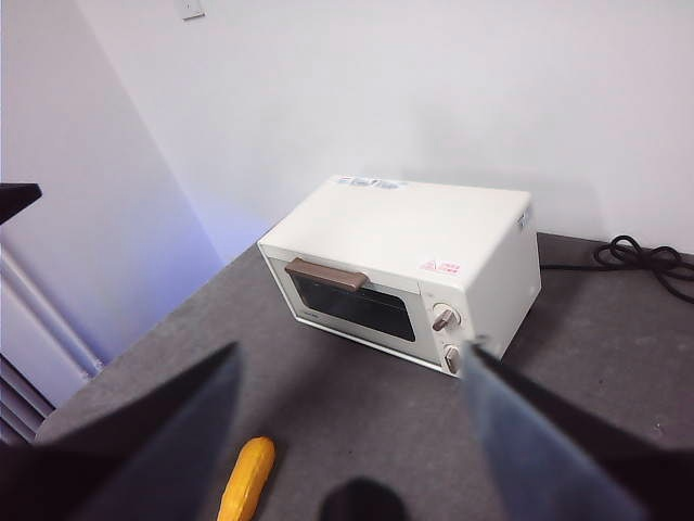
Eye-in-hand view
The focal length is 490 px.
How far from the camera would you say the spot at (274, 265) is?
768 mm.
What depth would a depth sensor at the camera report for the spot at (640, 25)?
607 mm.
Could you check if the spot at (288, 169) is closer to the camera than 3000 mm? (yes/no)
Yes.
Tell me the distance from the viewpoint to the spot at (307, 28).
916 mm.
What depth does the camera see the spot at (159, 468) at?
85 mm.
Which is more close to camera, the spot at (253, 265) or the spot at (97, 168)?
The spot at (253, 265).
